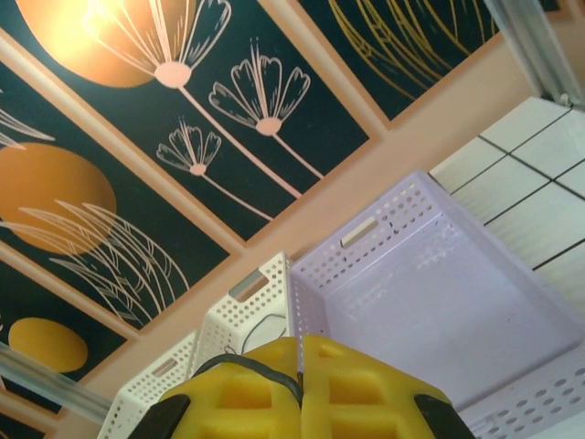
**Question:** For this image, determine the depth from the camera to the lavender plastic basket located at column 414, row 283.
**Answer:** 47.8 centimetres

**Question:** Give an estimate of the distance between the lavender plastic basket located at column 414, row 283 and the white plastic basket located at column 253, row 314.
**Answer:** 33.4 centimetres

